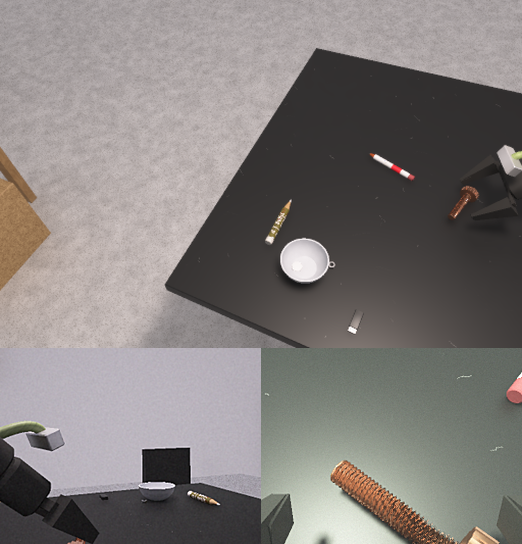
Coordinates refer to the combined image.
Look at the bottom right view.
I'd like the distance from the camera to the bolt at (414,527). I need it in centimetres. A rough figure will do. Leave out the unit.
14

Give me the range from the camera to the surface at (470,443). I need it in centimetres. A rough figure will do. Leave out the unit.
19

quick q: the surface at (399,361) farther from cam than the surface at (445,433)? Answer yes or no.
Yes

